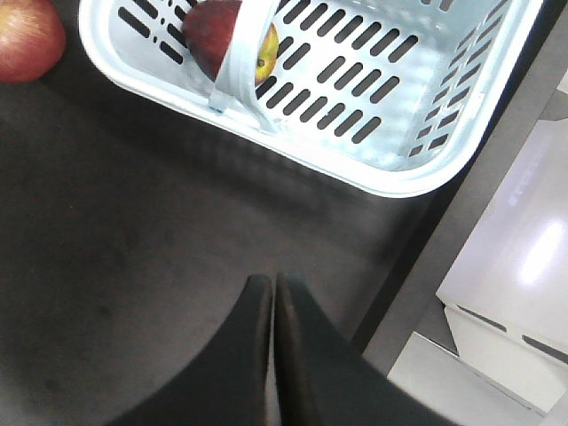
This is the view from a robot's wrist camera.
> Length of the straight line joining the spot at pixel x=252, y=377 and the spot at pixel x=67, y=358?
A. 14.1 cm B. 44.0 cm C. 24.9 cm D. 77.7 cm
B. 44.0 cm
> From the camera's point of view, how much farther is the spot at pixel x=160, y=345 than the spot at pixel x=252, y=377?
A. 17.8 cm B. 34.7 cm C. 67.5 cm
B. 34.7 cm
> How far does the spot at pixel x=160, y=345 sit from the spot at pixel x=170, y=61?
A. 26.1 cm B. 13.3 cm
A. 26.1 cm
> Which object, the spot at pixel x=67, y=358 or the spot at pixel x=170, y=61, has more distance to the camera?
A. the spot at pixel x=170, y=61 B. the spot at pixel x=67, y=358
B. the spot at pixel x=67, y=358
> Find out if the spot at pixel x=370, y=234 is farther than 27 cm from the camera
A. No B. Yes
B. Yes
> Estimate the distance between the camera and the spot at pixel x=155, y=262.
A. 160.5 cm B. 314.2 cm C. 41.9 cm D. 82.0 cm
C. 41.9 cm
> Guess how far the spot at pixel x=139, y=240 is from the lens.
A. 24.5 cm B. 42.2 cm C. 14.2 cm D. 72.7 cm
B. 42.2 cm
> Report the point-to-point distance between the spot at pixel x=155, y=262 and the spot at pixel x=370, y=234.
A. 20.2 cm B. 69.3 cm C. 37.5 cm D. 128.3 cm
A. 20.2 cm
